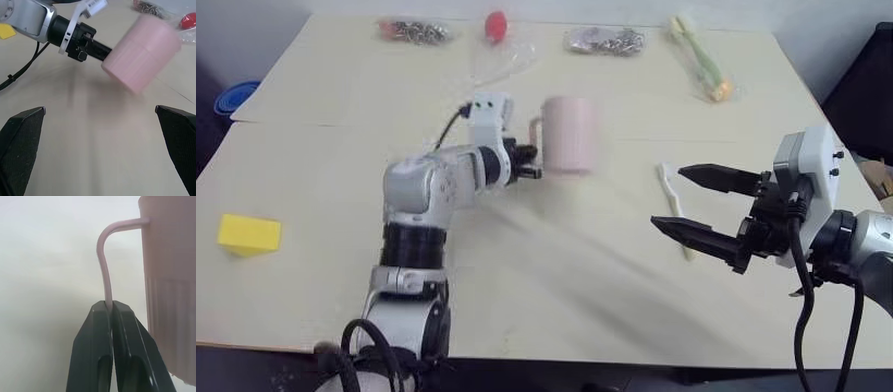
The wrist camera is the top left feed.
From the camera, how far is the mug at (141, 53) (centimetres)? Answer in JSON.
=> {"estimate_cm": 20.9}
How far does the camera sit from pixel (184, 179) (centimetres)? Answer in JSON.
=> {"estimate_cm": 7.3}
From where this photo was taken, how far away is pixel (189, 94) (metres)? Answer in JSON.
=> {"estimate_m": 0.336}
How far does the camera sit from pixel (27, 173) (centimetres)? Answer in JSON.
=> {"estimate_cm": 7.4}
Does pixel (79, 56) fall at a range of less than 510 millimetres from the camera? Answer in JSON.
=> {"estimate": true}
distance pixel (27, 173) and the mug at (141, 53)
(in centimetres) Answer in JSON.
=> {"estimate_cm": 18.6}
